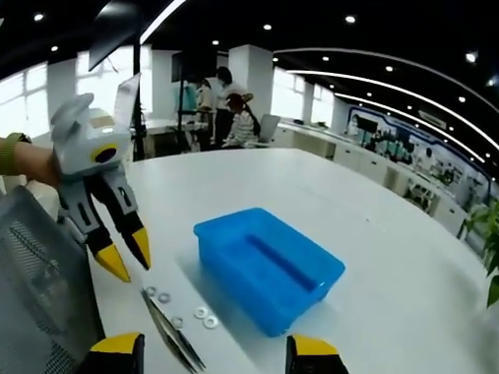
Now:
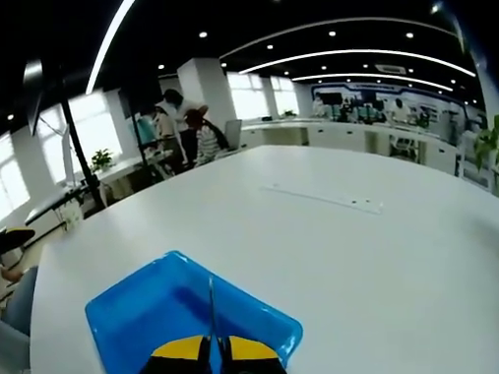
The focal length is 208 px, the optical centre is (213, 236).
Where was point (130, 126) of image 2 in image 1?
[175, 90]
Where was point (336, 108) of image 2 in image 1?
[367, 135]
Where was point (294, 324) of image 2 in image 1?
[340, 265]
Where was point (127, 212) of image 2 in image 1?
[179, 168]
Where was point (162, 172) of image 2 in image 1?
[190, 141]
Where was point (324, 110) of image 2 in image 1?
[355, 132]
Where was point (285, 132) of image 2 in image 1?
[315, 141]
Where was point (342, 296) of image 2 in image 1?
[352, 270]
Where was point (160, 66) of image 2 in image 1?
[215, 42]
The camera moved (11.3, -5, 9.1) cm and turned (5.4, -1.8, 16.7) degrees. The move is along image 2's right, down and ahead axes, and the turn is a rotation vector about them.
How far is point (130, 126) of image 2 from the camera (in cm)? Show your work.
Same point in image 1: (175, 90)
Lens distortion: too large to triangulate
Estimated depth ≈ 171.2 cm
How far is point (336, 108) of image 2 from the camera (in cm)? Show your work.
Same point in image 1: (367, 135)
Lens distortion: too large to triangulate
Estimated depth ≈ 388.2 cm
